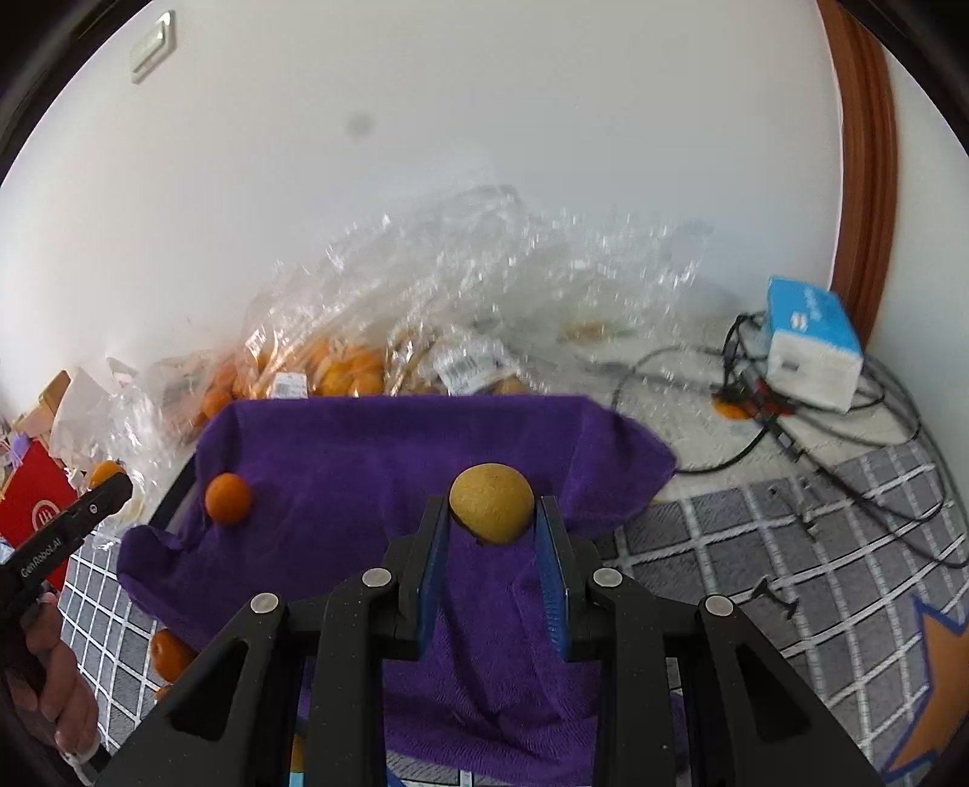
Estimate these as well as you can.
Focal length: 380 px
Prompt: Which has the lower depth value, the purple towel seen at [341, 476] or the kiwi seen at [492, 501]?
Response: The kiwi

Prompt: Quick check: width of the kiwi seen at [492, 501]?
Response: About 0.027 metres

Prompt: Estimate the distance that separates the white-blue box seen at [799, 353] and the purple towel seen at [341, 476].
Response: About 0.361 metres

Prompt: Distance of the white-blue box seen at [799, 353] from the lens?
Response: About 0.216 metres

